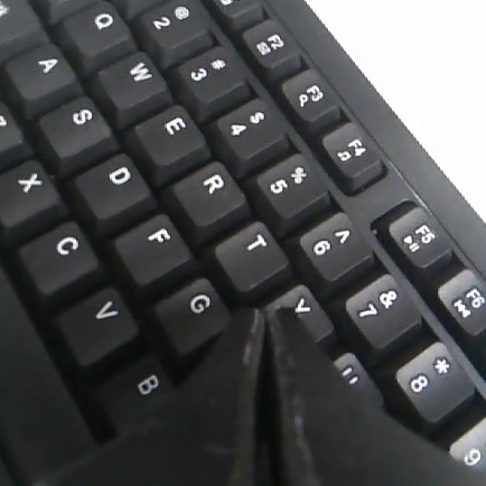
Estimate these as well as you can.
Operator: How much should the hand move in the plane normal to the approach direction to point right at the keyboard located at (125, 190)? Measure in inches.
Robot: Left: 1.3 inches / up: 1.3 inches.
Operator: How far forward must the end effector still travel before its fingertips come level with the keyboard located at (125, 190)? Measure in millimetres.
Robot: 30 millimetres.
